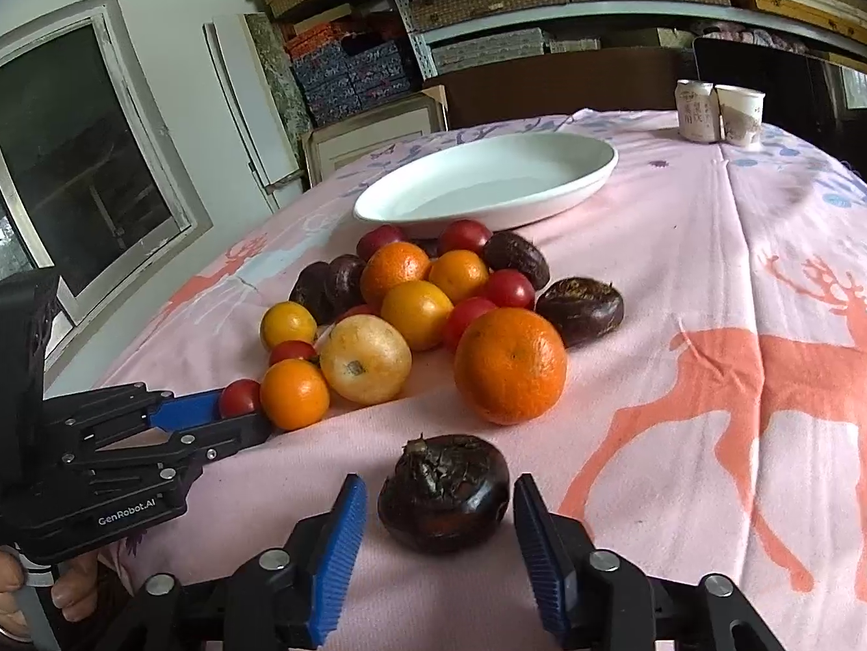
<question>Find the true width of the orange at column 509, row 364.</question>
<answer>1.7 inches.</answer>
<question>The red tomato at column 509, row 287 or the orange at column 509, row 364: which one is farther away from the camera?</question>
<answer>The red tomato.</answer>
<question>Quick one: depth of the white plate at column 512, row 179?</question>
<answer>15.0 inches.</answer>
